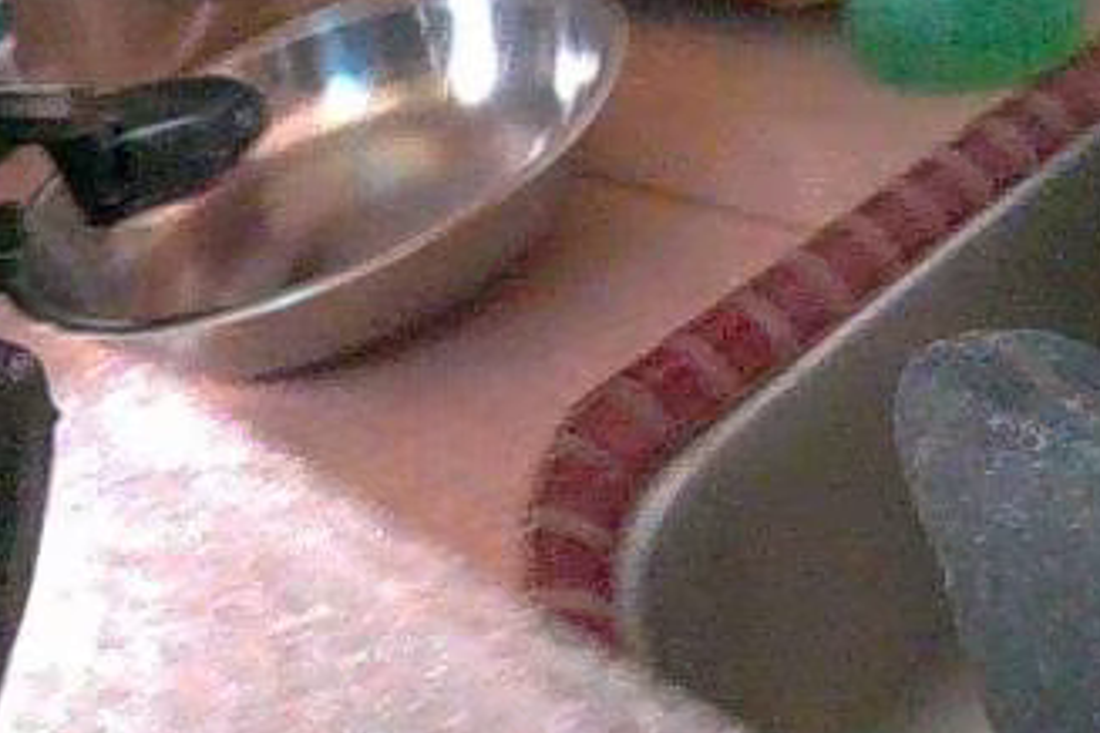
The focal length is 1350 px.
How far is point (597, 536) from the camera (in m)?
0.245
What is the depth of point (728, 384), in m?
0.276
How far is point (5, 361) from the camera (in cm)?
9.5
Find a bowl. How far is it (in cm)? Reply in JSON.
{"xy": [435, 102], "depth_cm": 38.2}
